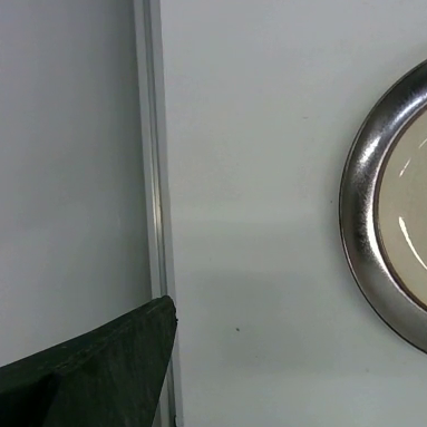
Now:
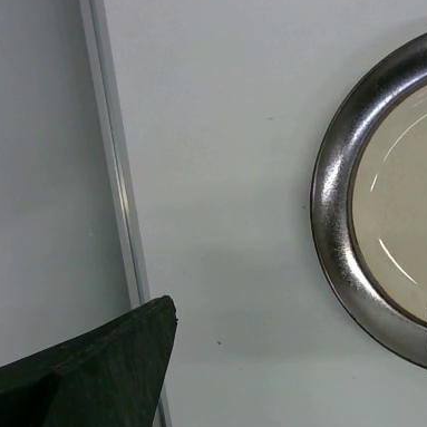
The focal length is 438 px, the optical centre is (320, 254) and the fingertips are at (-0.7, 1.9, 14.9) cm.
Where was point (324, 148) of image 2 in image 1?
[357, 144]
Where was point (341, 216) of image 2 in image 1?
[368, 208]
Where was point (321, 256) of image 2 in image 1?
[347, 244]
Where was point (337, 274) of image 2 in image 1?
[361, 262]
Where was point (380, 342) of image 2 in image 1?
[398, 333]
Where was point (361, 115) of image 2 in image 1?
[393, 116]
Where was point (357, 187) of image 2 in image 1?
[385, 183]
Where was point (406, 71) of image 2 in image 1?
out of view
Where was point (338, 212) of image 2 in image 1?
[365, 203]
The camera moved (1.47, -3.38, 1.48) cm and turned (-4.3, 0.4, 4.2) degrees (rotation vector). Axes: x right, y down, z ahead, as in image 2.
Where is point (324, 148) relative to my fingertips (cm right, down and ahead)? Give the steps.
Match in image 1: (357, 144)
Lens distortion: small
Corrected for the turn = (357, 144) rotated by (4.3, -0.4, -4.2) degrees = (345, 106)
Disparity in y = 106 − 148 = -42 px
Pixels from centre = 106 − 254 = -148 px
Depth = (focal length × move down − pixels from centre × move ahead) ÷ disparity = (438 × (-3.38) − (-148) × 1.48) ÷ (-42) = (-1480.44 − (-219.04)) ÷ (-42) = -1261.4 ÷ (-42) = 30.0 cm
Right of the camera = (x − centre x) × depth ÷ focal length = (324 − 320) × 30.0 ÷ 438 = 0.3 cm
Down from the camera = (y − centre y) × depth ÷ focal length = (148 − 254) × 30.0 ÷ 438 = -7.3 cm
From the fingertips = (right, down, depth) − fingertips = (0.3, -7.3, 30.0) − (-0.7, 1.9, 14.9) = (1.0, -9.2, 15.1) cm
Between the fingers? no
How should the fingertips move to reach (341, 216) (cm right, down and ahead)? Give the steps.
Match in image 1: (368, 208)
Lens distortion: small
Corrected for the turn = (368, 208) rotated by (4.3, -0.4, -4.2) degrees = (361, 171)
Disparity in y = 171 − 216 = -45 px
Pixels from centre = 171 − 254 = -83 px
Depth = (focal length × move down − pixels from centre × move ahead) ÷ disparity = (438 × (-3.38) − (-83) × 1.48) ÷ (-45) = (-1480.44 − (-122.84)) ÷ (-45) = -1357.6 ÷ (-45) = 30.2 cm
Right of the camera = (x − centre x) × depth ÷ focal length = (341 − 320) × 30.2 ÷ 438 = 1.4 cm
Down from the camera = (y − centre y) × depth ÷ focal length = (216 − 254) × 30.2 ÷ 438 = -2.6 cm
From the fingertips = (right, down, depth) − fingertips = (1.4, -2.6, 30.2) − (-0.7, 1.9, 14.9) = (2.1, -4.5, 15.3) cm
Between the fingers? no
